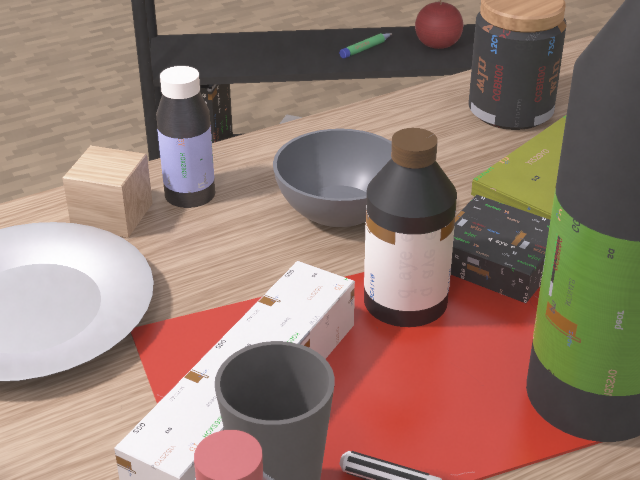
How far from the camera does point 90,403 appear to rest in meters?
0.710

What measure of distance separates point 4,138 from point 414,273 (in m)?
1.969

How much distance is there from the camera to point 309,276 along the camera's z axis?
74.7cm

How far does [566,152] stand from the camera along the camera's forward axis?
0.598m

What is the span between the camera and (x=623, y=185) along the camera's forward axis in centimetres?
57.0

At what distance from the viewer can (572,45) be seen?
1.130 meters

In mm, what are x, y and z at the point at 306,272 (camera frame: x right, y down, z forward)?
(-9, 22, 751)

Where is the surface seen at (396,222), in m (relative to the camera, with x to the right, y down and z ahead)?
(0.050, -0.012, 0.716)

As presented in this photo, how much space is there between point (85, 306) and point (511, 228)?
0.320m

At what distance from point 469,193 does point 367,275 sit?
18.1cm

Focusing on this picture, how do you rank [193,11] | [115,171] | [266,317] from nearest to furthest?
[266,317] < [115,171] < [193,11]

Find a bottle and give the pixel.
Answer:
(409, 233)

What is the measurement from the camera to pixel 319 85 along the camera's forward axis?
272.4 centimetres

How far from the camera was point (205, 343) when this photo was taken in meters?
0.754

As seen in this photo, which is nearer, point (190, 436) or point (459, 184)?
point (190, 436)

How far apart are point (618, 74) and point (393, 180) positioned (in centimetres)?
20.0

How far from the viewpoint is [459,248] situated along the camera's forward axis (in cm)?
79.6

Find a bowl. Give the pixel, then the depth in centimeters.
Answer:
(330, 173), 91.1 centimeters
